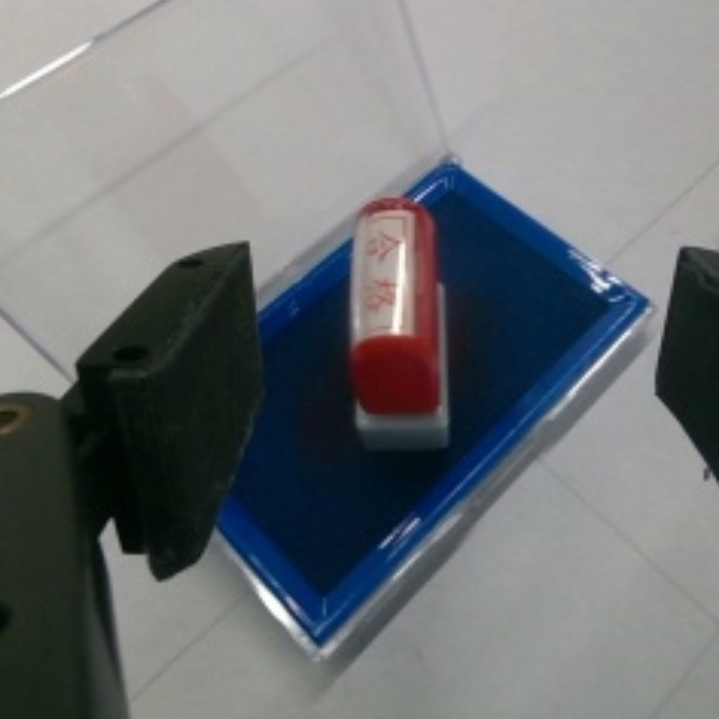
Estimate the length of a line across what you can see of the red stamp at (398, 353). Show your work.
True size: about 6.4 cm
Opposite edges: (393, 199), (402, 448)
Apparent size = sqrt((402 - 393)^2 + (448 - 199)^2) = 249 px
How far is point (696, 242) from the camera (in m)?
0.225
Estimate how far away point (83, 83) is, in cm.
15.3
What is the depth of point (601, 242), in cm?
22.7
